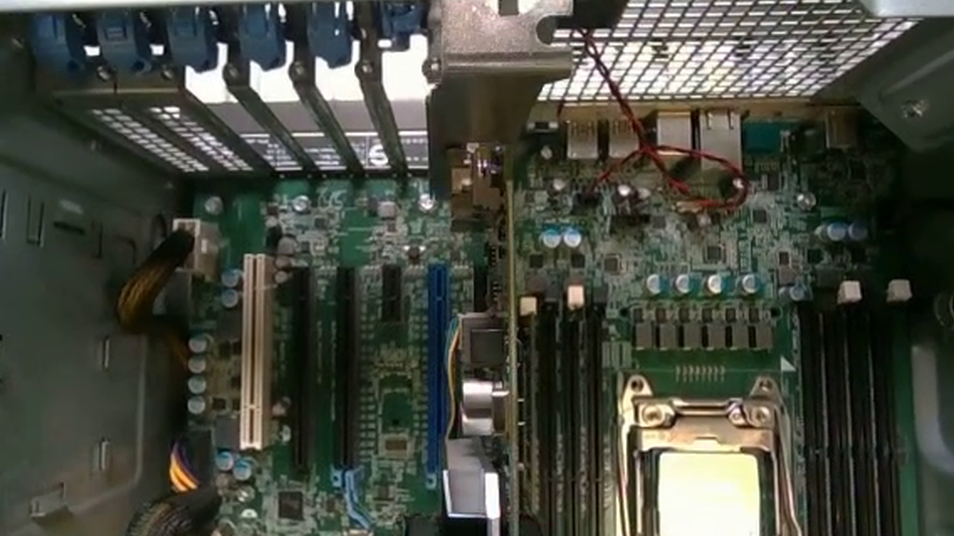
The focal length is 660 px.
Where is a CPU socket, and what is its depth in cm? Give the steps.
Position in the image: (707, 523)
Endpoints: (617, 496), (793, 496)
Size in pixels = 793 - 617 = 176 px
Real size ≈ 7.5 cm
Depth = focal length · real size / size in pixels = 660 · 7.5 / 176 = 28.1 cm
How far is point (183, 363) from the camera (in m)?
0.30
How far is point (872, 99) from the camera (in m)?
0.24
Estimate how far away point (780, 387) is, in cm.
28.9
